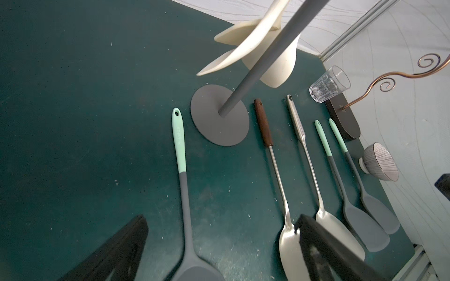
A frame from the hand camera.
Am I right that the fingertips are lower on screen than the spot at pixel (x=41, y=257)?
no
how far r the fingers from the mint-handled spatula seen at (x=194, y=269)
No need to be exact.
approx 18 centimeters
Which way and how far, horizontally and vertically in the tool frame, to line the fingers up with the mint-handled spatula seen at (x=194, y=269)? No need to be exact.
4 centimeters to the left; 16 centimeters down
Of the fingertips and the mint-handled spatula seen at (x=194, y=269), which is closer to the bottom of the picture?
the mint-handled spatula seen at (x=194, y=269)
